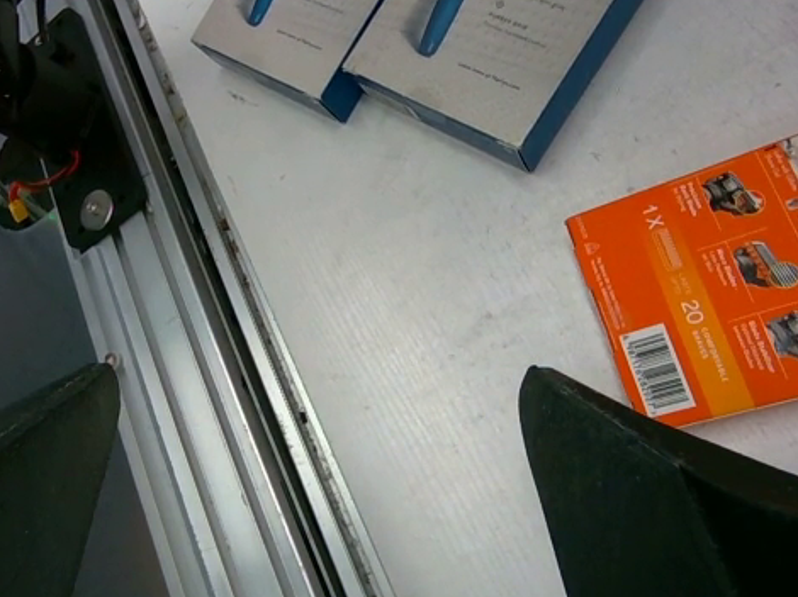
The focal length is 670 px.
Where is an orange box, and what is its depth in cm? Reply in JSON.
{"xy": [724, 273], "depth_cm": 26.4}
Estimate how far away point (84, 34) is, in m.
0.507
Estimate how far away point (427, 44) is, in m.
0.337
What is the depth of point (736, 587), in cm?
6.9
